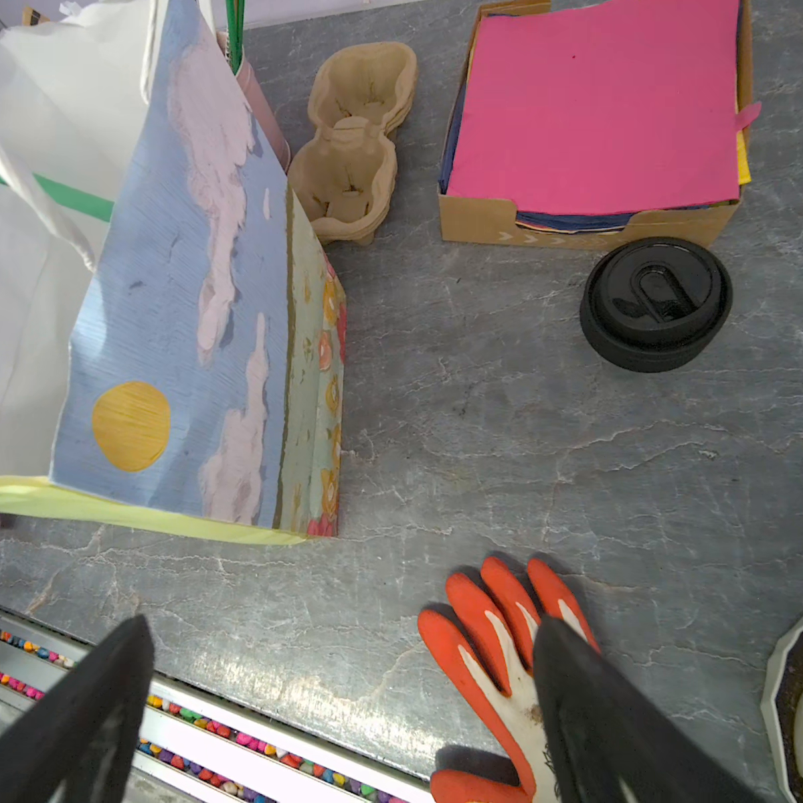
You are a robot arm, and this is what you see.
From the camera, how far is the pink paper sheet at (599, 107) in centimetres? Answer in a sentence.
I'd say 36.3 centimetres.
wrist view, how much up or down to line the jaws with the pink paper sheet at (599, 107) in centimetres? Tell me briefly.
11.2 centimetres up relative to the gripper axis.
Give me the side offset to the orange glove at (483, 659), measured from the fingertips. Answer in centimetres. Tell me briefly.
9.9 centimetres to the right or so.
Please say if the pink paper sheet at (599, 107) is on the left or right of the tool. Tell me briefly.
Right!
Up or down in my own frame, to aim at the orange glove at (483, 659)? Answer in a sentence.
Go down.
